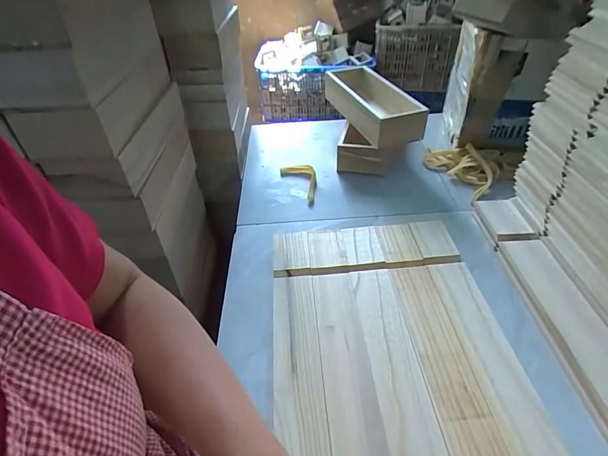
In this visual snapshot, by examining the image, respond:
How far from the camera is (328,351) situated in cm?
44.9

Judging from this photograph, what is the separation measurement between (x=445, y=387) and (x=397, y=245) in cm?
23.3

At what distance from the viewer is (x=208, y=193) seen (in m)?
0.927

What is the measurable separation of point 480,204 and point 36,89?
0.638 m

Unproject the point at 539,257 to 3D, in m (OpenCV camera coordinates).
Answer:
(0.330, 0.042, 0.514)

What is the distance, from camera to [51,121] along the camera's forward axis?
437 millimetres

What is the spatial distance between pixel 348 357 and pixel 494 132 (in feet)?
1.809

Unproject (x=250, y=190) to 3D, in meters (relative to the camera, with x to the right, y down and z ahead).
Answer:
(-0.111, -0.078, 0.766)

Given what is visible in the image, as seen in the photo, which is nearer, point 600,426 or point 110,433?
point 110,433

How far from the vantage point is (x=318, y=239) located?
60.4 centimetres

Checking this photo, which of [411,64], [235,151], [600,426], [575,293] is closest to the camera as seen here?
[600,426]

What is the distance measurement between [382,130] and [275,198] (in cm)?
24.2

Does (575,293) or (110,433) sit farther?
(575,293)

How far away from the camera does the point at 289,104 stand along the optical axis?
2281 millimetres

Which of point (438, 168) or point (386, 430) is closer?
point (386, 430)

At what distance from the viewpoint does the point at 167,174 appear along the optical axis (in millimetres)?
886

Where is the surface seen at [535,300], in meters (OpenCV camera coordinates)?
(0.313, 0.099, 0.497)

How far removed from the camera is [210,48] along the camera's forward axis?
0.755 metres

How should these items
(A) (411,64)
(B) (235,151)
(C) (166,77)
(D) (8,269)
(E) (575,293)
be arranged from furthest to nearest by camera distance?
(A) (411,64) > (B) (235,151) > (C) (166,77) > (E) (575,293) > (D) (8,269)

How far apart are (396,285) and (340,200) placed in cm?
24.1

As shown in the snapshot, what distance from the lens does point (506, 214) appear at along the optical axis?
57.9 cm

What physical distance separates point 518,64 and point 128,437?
2.459ft

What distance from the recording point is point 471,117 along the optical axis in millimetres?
722
